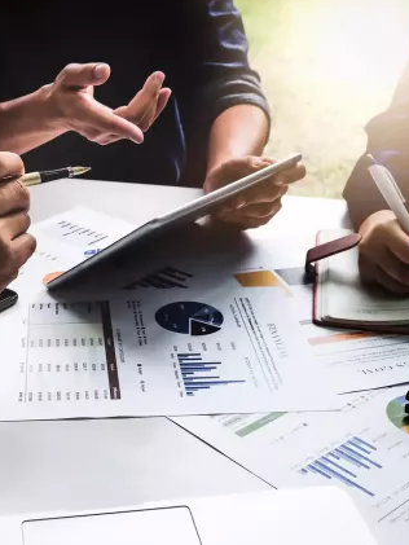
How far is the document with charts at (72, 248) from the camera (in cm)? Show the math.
Opposite edges: (9, 287), (115, 217)
Real size ~ 16.5 cm
Size in the image = sqrt((115 - 9)**2 + (287 - 217)**2) = 127 px
Focal length ~ 750 px
Distance = focal length * real size / size in the image = 750 * 16.5 / 127 = 97.4 cm
